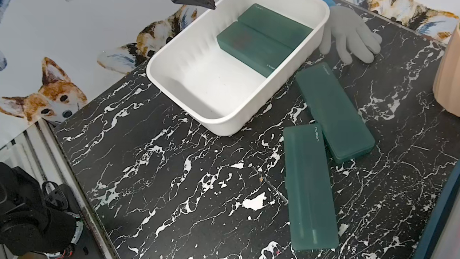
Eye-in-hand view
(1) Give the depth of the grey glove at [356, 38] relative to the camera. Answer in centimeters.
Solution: That's 51.3 centimeters.
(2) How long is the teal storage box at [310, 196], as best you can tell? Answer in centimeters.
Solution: Looks like 19.2 centimeters.
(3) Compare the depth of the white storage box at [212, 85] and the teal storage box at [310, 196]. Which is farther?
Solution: That's the white storage box.
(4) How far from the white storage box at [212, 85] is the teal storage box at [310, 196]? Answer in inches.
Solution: They're about 12.7 inches apart.
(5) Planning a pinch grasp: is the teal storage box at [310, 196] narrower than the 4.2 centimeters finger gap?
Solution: Nope
